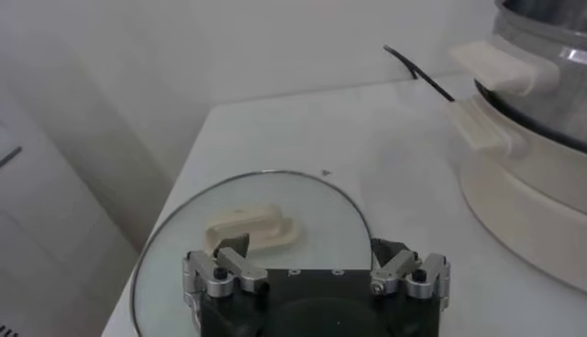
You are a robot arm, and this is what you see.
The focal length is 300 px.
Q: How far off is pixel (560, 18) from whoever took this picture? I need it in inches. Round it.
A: 12 inches.
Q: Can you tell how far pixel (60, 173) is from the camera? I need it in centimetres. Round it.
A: 59 centimetres.
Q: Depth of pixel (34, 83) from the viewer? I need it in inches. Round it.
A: 26 inches.
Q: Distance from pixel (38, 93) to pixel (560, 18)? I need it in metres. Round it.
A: 0.93 metres.
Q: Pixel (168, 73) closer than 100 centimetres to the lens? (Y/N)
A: Y.
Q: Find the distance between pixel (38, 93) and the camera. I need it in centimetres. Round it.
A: 67 centimetres.
